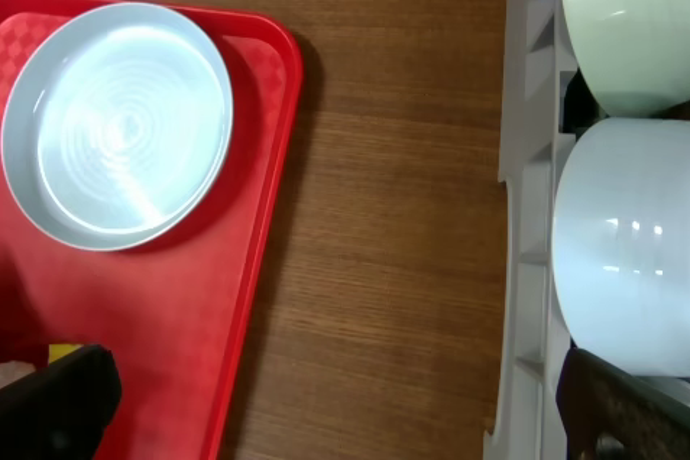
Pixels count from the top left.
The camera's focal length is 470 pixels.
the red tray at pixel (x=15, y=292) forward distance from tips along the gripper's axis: 21.8 centimeters.
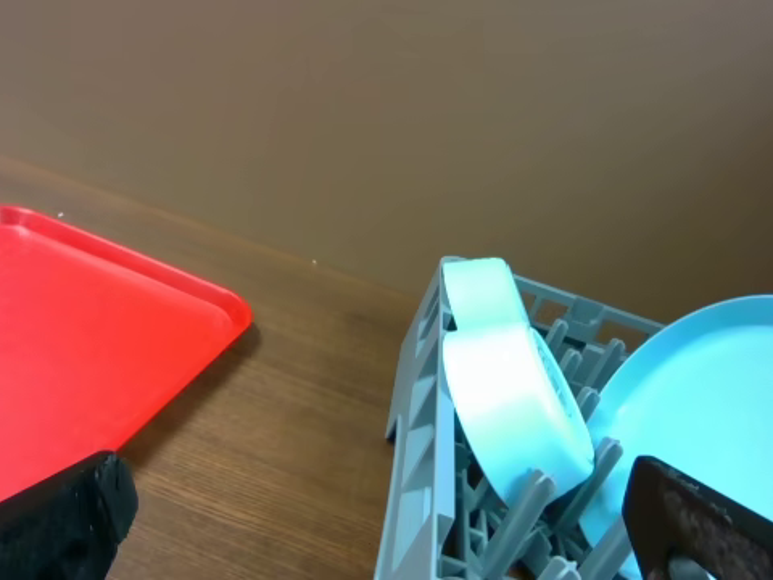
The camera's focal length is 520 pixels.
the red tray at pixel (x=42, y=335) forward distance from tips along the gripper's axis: 25.6 centimeters.
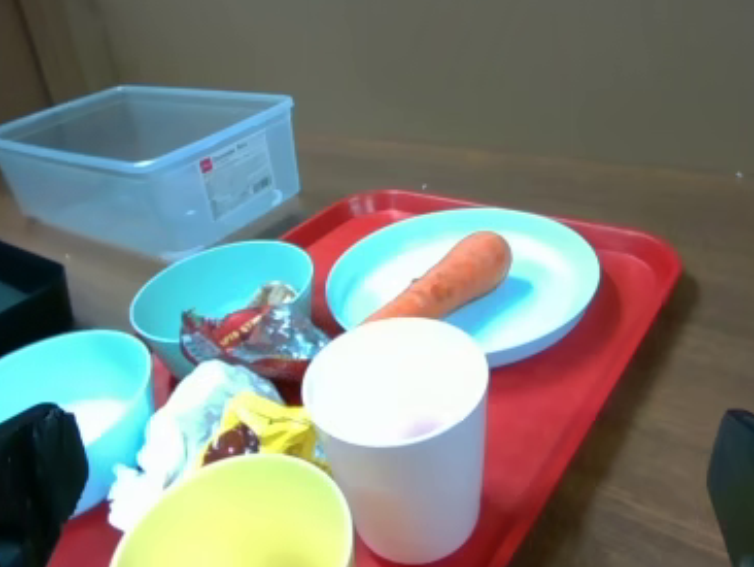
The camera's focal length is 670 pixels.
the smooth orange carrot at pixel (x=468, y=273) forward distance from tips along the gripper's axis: 29.2 centimeters.
